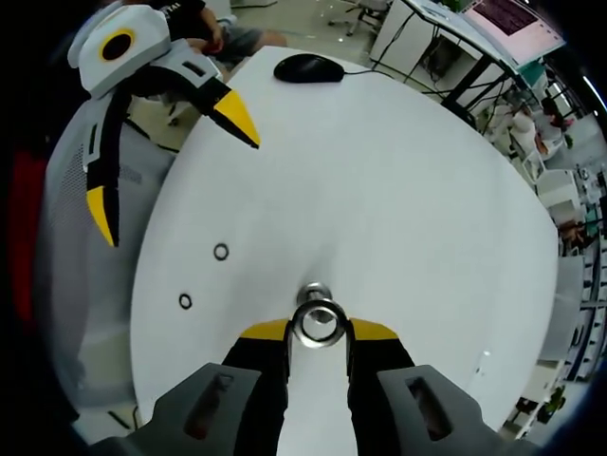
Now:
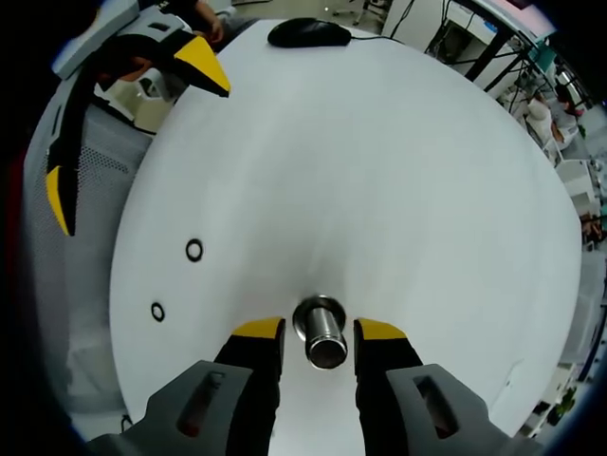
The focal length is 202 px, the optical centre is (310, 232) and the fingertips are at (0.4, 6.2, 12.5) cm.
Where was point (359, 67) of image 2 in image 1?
[352, 103]
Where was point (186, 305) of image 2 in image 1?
[212, 295]
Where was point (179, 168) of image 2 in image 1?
[205, 187]
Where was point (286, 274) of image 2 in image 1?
[292, 272]
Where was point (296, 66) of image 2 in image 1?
[299, 101]
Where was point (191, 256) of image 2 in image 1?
[218, 257]
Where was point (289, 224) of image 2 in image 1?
[295, 235]
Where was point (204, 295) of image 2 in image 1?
[228, 287]
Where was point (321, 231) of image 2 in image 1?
[319, 242]
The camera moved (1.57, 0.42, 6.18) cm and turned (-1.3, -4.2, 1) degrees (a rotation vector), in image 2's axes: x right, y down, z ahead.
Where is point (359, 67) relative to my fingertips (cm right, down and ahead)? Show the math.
Same point in image 1: (352, 103)
Lens distortion: too large to triangulate
Depth ≈ 17.3 cm
Right of the camera ≈ 5.8 cm
Down from the camera ≈ -19.3 cm
Offset = (right, down, depth) - fingertips = (5.8, -19.3, 17.3) - (0.4, 6.2, 12.5) = (5.4, -25.5, 4.8) cm
Between the fingers? no
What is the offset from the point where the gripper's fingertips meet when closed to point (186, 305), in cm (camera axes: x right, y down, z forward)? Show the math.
Same point in image 1: (212, 295)
Lens distortion: too large to triangulate
Depth ≈ 14.0 cm
Right of the camera ≈ -10.5 cm
Down from the camera ≈ 6.2 cm
Offset = (right, down, depth) - fingertips = (-10.5, 6.2, 14.0) - (0.4, 6.2, 12.5) = (-10.9, 0.0, 1.5) cm
Between the fingers? no
